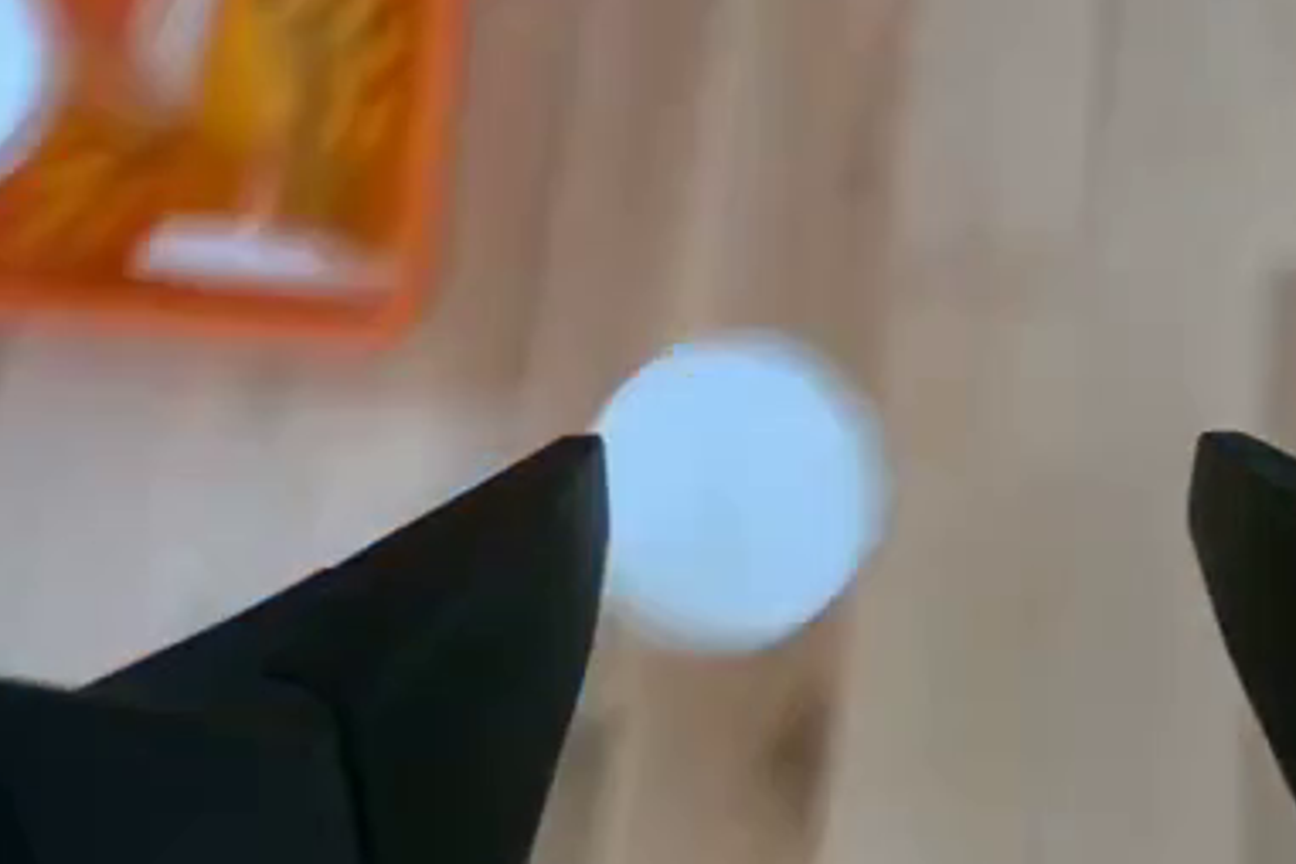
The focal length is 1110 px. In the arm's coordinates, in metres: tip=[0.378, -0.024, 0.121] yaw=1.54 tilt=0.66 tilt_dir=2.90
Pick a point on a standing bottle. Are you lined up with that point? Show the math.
Standing bottle: at (733, 488)
Spot straight below the gripper: (819, 529)
Gap right in the image ≈ -0.013 m
Gap up in the image ≈ 0.006 m
Image right, in the arm's axes = (cos(yaw), sin(yaw)) = (cos(1.54), sin(1.54)) = (0.031, 1.000)
Image up, in the arm's axes = (-sin(yaw), cos(yaw)) = (-1.000, 0.031)
Move = gap right · image right + gap up · image up = -0.013 · (0.031, 1.000) + 0.006 · (-1.000, 0.031) = (-0.006, -0.013) m
Goal = tip + move = (0.378, -0.024) + (-0.006, -0.013) = (0.372, -0.037) m
Distance to move = √((-0.006)² + (-0.013)²) = 0.014 m
Lined up (within 0.02 m)? 0.014 < 0.02, so yes
